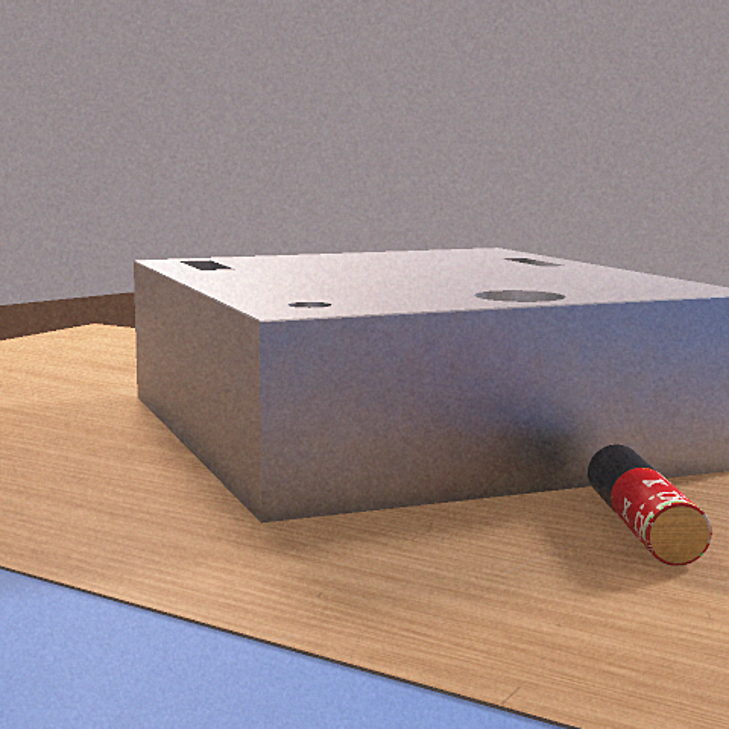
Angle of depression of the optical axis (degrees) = 11°
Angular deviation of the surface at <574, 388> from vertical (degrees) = 0°
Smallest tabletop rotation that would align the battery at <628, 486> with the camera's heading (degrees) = 4°
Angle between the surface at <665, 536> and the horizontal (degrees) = 90°
